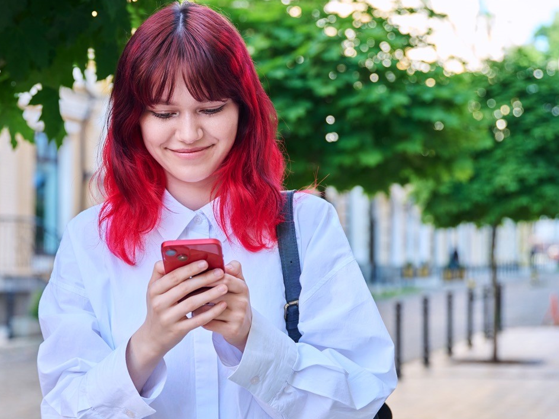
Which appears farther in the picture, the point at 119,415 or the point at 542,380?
the point at 542,380

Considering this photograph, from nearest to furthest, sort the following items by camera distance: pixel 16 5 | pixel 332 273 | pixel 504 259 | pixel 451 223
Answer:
pixel 332 273, pixel 16 5, pixel 451 223, pixel 504 259

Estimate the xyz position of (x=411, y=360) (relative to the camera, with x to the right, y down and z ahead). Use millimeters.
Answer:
(1995, 2273, 14288)

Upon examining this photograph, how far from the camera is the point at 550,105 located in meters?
13.7

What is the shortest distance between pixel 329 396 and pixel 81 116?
71.2 feet

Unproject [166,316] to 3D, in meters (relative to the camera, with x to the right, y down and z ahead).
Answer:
(-0.19, 0.18, 1.61)

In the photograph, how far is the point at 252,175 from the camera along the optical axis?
1.94 m

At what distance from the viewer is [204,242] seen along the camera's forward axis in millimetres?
1566

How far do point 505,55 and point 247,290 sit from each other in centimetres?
1312

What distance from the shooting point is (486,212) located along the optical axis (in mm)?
14122

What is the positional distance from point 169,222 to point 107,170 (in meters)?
0.20

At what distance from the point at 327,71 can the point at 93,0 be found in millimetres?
5078

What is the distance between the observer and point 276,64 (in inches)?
305

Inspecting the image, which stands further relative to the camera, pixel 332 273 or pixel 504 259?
pixel 504 259

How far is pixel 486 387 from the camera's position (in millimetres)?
11290

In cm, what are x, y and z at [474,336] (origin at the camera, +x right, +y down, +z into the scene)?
(386, 251, 1878)

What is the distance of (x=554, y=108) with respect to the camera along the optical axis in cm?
1367

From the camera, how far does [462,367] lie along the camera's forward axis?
525 inches

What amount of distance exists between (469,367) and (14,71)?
11.4 metres

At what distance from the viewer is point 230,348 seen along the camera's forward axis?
1778mm

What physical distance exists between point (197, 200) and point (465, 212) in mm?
12825

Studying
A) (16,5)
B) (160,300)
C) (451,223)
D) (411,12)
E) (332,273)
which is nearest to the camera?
(160,300)

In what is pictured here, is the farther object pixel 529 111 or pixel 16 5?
pixel 529 111
